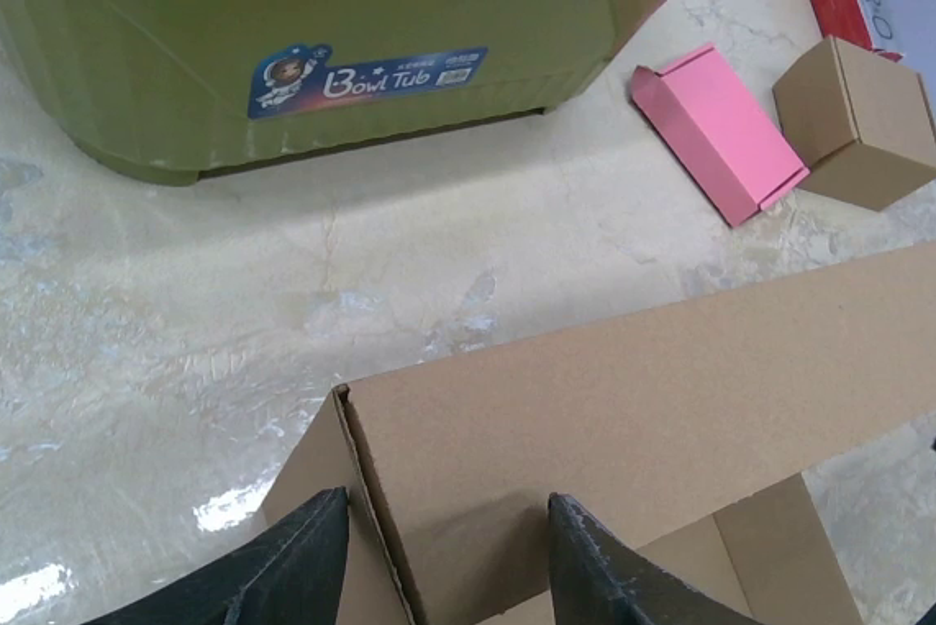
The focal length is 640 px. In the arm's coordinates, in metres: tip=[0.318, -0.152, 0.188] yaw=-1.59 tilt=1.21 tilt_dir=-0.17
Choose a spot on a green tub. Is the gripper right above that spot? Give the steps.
Green tub: pixel (172, 91)
Where the gripper would land: (445, 504)
Gap right in the picture ≈ -0.087 m
Gap up in the picture ≈ 0.169 m
Picture right, in the arm's axes = (cos(yaw), sin(yaw)) = (cos(-1.59), sin(-1.59)) = (-0.019, -1.000)
Picture up, in the arm's axes = (-sin(yaw), cos(yaw)) = (1.000, -0.019)
Move = gap right × picture right + gap up × picture up = -0.087 × (-0.019, -1.000) + 0.169 × (1.000, -0.019) = (0.171, 0.084) m
New position = tip + move = (0.318, -0.152) + (0.171, 0.084) = (0.489, -0.068) m
Length of the move = √(0.171² + 0.084²) = 0.191 m
Lined up (within 0.02 m)? 0.191 ≥ 0.02, so no
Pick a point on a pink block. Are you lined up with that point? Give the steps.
Pink block: pixel (697, 102)
Where the gripper would land: (445, 504)
Gap right in the picture ≈ 0.240 m
Gap up in the picture ≈ 0.337 m
Picture right, in the arm's axes = (cos(yaw), sin(yaw)) = (cos(-1.59), sin(-1.59)) = (-0.019, -1.000)
Picture up, in the arm's axes = (-sin(yaw), cos(yaw)) = (1.000, -0.019)
Move = gap right × picture right + gap up × picture up = 0.240 × (-0.019, -1.000) + 0.337 × (1.000, -0.019) = (0.332, -0.246) m
New position = tip + move = (0.318, -0.152) + (0.332, -0.246) = (0.650, -0.398) m
Length of the move = √(0.332² + (-0.246)²) = 0.413 m
Lined up (within 0.02 m)? 0.413 ≥ 0.02, so no
